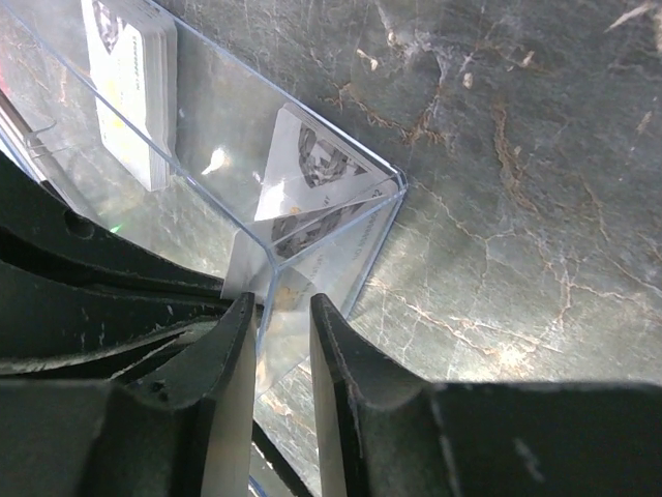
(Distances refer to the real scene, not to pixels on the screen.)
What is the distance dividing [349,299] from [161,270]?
93mm

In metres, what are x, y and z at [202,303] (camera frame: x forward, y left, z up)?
(0.137, 0.041, -0.017)

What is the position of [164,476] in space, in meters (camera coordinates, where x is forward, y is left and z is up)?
(0.045, 0.017, -0.024)

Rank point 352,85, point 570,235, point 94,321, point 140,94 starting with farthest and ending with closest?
point 140,94, point 352,85, point 570,235, point 94,321

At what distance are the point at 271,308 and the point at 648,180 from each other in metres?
0.101

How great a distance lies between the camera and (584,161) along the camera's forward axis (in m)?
0.115

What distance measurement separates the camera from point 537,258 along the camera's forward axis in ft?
0.441

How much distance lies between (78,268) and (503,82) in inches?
4.60

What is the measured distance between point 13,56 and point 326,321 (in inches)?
17.23

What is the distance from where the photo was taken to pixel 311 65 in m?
0.159

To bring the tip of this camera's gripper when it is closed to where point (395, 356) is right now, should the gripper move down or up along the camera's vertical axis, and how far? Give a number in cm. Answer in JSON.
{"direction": "down", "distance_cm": 2.9}

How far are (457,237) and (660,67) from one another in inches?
2.62

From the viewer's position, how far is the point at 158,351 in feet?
0.453

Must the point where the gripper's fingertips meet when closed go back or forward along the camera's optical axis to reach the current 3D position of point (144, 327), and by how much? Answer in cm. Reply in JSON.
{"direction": "back", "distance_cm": 3.5}

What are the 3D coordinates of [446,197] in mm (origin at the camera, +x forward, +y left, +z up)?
(146, -36, 16)

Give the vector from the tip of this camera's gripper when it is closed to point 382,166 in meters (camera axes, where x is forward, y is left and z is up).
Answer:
(0.008, -0.033, 0.046)

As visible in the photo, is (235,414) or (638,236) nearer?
(235,414)

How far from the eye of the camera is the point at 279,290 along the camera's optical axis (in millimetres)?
132

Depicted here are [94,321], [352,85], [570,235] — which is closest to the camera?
[94,321]

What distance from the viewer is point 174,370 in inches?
3.16

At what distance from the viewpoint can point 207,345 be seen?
95 millimetres

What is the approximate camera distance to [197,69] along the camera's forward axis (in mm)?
203

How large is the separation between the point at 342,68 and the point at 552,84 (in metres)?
0.066

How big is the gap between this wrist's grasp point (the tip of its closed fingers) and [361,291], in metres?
0.051

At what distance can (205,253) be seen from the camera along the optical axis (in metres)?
0.280

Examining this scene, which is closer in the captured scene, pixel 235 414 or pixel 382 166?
pixel 235 414

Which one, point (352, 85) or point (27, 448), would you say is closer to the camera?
point (27, 448)
